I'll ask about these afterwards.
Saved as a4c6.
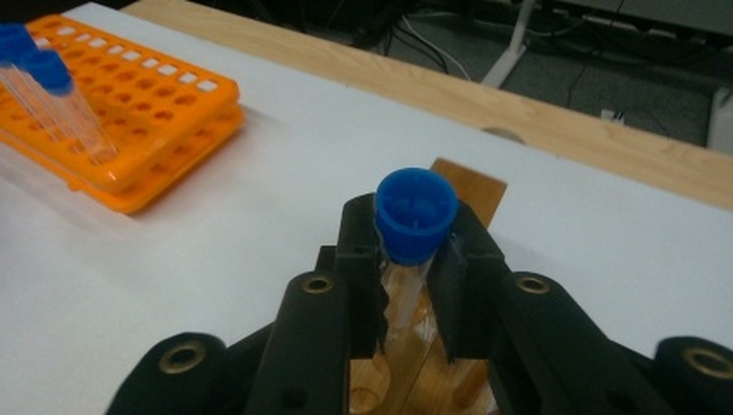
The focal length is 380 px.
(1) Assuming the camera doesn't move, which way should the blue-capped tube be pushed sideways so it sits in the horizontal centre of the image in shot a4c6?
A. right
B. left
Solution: A.
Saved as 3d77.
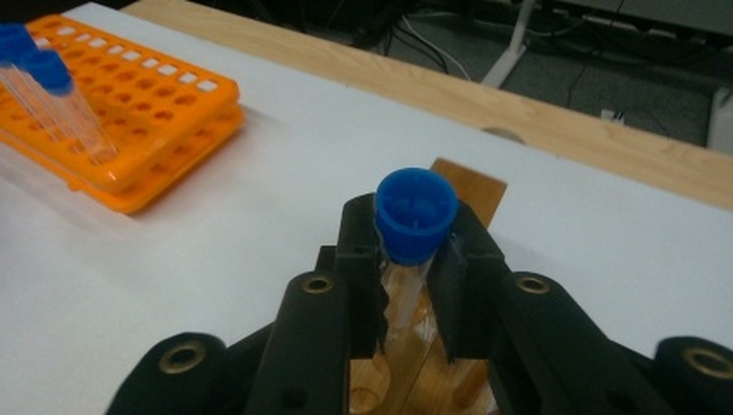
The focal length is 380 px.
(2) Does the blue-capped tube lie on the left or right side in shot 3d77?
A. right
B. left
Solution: B.
